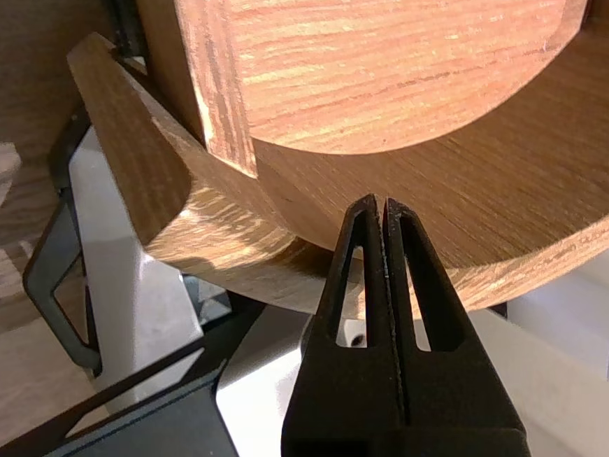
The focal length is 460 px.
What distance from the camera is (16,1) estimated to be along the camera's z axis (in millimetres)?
573

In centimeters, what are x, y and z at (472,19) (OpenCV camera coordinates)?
(8.1, -10.2, 21.3)

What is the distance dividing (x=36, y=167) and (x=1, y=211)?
0.268 feet

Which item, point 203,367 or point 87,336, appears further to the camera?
point 87,336

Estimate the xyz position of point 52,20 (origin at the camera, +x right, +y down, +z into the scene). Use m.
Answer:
(-0.315, -0.262, 0.596)

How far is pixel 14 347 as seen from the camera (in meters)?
0.783

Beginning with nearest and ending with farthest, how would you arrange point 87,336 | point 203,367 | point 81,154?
1. point 203,367
2. point 81,154
3. point 87,336

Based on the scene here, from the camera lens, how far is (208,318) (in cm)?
61.1

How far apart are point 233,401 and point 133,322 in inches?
11.75

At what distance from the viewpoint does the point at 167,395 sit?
24.2cm

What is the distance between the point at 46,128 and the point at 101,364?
0.330m

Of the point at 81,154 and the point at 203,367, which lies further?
the point at 81,154

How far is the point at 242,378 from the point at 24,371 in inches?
28.68

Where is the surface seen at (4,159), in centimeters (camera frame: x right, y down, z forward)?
(-40.1, -9.3, 64.4)

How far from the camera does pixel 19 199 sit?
2.217ft

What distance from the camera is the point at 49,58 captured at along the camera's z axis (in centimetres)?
61.2

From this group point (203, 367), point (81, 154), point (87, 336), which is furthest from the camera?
point (87, 336)

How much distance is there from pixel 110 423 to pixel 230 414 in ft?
0.195

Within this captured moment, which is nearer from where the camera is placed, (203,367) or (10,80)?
(203,367)

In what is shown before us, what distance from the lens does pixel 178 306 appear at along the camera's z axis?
53.2cm

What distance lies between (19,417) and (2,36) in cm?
64.4

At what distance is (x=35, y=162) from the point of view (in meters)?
0.661

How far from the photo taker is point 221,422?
0.845 ft
